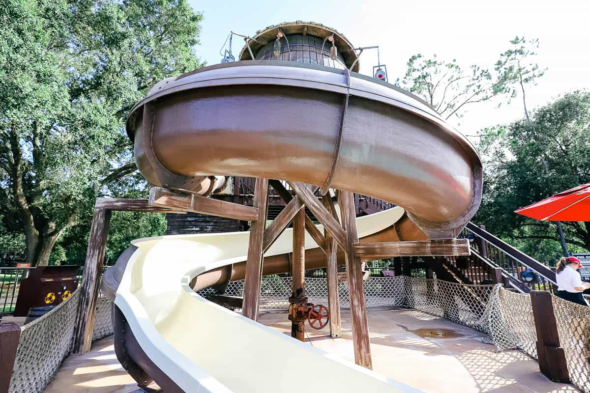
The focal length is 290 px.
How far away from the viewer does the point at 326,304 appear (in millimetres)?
8344

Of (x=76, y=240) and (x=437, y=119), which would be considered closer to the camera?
(x=437, y=119)

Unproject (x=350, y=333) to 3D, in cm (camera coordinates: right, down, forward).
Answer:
(104, 259, 552)

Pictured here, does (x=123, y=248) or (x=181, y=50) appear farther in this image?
(x=123, y=248)

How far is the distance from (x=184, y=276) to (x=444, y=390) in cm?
327

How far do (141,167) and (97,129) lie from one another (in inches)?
371

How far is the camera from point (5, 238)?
16.9m

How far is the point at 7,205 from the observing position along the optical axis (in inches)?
438

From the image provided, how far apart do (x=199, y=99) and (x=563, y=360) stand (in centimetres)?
468

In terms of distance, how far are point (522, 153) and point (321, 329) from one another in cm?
1614

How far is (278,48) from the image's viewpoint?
3932 millimetres

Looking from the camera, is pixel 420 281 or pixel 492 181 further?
pixel 492 181

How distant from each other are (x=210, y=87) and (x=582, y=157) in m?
19.0

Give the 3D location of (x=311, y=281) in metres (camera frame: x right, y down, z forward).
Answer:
(0.54, 2.72, 9.41)

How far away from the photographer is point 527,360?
4039 millimetres

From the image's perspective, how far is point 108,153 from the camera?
38.2ft

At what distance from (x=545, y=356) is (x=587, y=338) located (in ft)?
1.55

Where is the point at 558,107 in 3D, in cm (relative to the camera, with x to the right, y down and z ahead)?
(1438, -487, 1603)

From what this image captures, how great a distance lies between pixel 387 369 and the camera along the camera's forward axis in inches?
146

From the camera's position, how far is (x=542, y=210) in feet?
15.8

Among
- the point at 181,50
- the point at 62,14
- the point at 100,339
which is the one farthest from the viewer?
the point at 181,50

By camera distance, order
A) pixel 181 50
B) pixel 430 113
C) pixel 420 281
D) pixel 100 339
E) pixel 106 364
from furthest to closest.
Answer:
pixel 181 50, pixel 420 281, pixel 100 339, pixel 106 364, pixel 430 113

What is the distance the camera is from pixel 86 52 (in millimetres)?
11742
